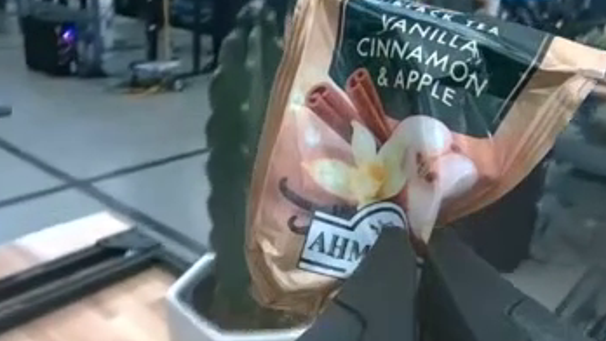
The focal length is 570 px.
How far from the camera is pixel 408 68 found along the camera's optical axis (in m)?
0.112

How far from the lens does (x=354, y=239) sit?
0.111 meters

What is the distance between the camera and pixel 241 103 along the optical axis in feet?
1.286

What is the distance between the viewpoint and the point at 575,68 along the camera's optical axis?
106 mm

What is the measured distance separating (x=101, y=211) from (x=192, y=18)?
2.691 meters

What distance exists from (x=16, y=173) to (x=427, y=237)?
11.110ft

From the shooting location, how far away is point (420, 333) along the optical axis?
0.087m

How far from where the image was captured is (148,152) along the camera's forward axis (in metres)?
3.538

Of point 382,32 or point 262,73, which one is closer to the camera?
point 382,32

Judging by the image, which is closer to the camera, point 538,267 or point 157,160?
point 538,267

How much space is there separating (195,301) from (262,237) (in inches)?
15.16

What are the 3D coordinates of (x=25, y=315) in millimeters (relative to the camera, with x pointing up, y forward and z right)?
(-158, 645, -299)

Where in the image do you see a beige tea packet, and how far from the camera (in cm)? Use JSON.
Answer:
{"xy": [403, 140], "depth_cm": 11.1}

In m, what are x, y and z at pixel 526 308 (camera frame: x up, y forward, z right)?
(-0.018, 0.070, 0.029)

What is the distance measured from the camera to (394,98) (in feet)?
0.369

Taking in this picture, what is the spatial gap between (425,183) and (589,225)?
321.6 centimetres

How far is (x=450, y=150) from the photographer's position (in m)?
0.107

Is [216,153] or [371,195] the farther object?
[216,153]
